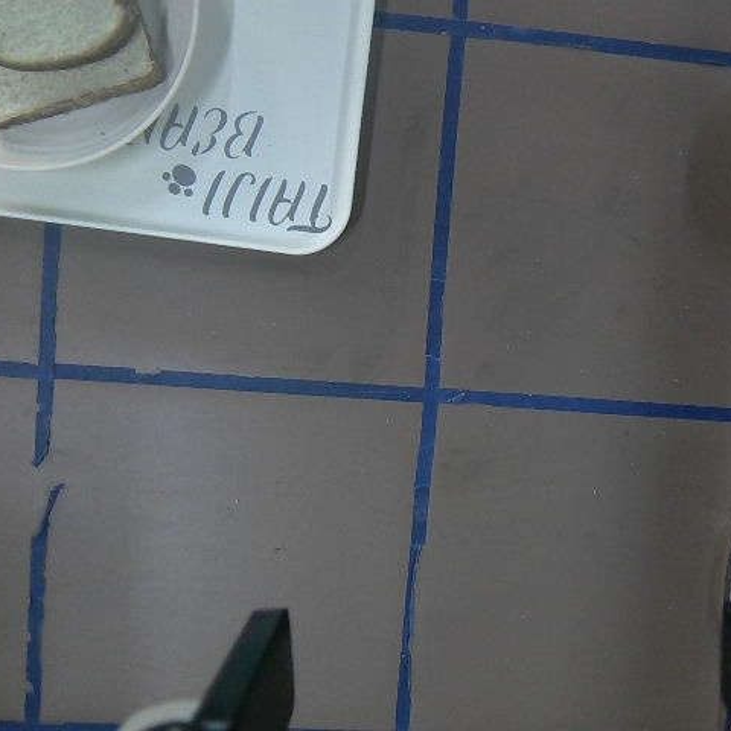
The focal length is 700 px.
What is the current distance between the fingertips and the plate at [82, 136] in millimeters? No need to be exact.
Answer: 420 millimetres
